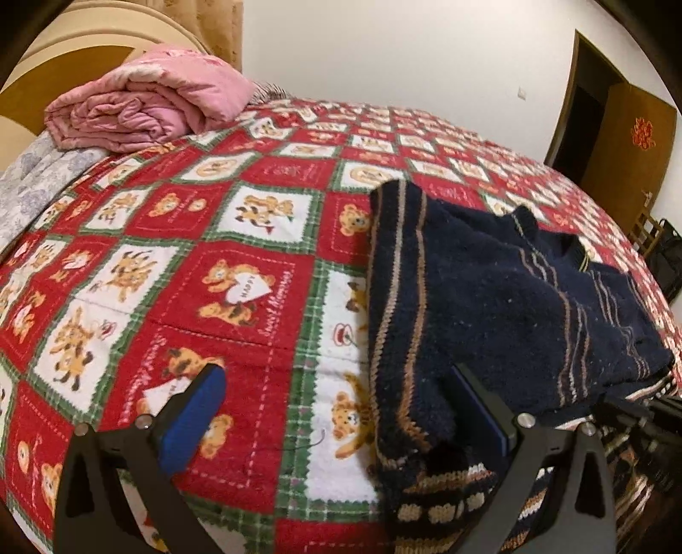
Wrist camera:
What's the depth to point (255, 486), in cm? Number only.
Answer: 8.3
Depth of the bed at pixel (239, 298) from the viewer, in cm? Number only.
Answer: 15.4
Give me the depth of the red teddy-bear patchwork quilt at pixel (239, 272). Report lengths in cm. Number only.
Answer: 16.9
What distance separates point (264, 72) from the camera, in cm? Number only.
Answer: 114.1
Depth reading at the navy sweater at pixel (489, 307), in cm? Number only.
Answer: 13.5
